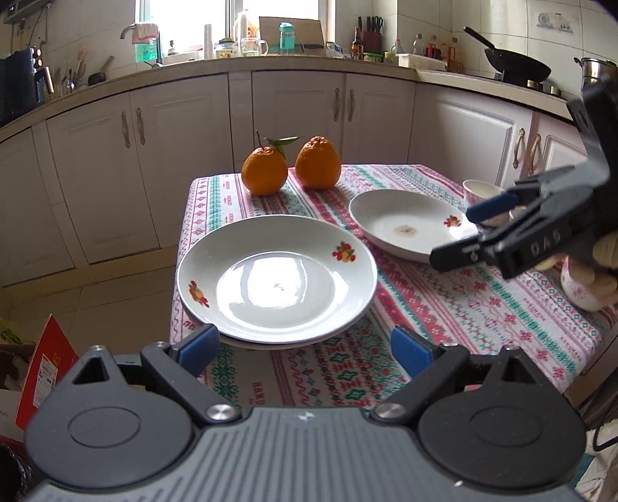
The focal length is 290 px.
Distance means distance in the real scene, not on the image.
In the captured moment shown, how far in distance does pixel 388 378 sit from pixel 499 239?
0.132 meters

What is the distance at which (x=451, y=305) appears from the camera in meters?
0.271

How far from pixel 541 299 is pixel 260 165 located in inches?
17.97

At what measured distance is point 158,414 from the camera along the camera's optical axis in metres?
0.054

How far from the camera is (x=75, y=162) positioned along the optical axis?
31.49 inches

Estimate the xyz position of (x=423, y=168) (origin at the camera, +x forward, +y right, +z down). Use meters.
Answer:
(0.664, 0.300, -0.233)

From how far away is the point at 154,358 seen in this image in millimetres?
86

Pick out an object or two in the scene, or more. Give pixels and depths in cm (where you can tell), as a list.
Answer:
- single stained white plate (406,224): 40.9 cm
- paper cup (483,189)
- patterned tablecloth (464,309): 26.6 cm

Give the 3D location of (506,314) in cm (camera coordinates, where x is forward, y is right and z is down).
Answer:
(25.6, 21.9, 6.0)

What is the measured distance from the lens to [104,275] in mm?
1101

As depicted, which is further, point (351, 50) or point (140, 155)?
point (351, 50)

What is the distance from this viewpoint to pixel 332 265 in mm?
303

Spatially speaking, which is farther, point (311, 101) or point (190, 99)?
point (311, 101)

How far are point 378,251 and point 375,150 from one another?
105.4cm

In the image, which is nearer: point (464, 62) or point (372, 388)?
point (372, 388)

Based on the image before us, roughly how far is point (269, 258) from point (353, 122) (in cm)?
104.5

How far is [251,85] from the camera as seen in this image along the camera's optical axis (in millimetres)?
914

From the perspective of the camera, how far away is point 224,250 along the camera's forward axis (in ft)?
0.974
